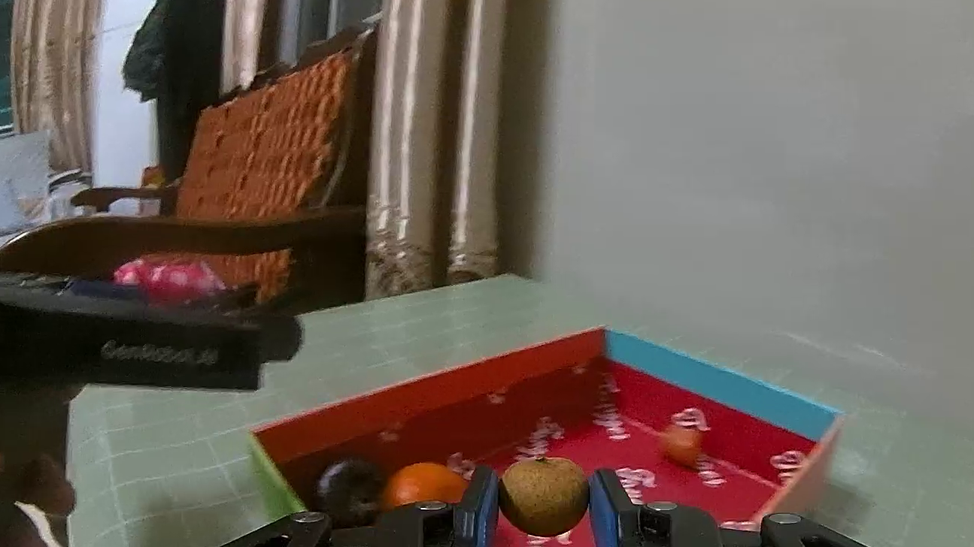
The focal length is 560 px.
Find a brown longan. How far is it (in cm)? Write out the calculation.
Location: (544, 494)
Edges: (544, 458), (544, 537)
Span in pixels = 537 − 458 = 79 px
Real span ≈ 1.9 cm
Depth = focal length × real span ÷ span in pixels = 560 × 1.9 ÷ 79 = 13.5 cm
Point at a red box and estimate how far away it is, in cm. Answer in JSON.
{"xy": [426, 391], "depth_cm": 27.5}
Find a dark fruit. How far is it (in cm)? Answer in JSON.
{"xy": [347, 485], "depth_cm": 22.8}
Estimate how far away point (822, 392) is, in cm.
43.8
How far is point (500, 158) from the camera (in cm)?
78.2
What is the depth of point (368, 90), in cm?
78.7
